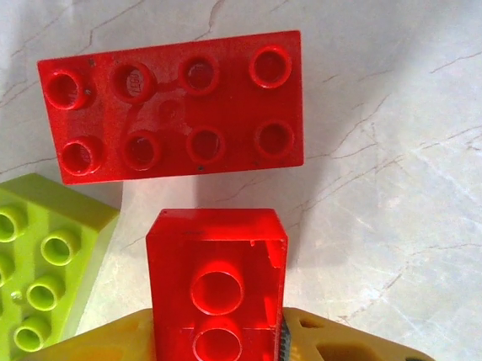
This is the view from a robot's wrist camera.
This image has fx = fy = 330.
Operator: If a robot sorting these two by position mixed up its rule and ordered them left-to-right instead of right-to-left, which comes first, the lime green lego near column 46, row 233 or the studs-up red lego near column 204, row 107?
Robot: the lime green lego
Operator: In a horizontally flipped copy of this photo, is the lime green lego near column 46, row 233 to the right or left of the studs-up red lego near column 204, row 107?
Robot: right
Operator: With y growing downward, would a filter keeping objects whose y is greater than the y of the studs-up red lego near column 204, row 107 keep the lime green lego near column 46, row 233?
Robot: yes
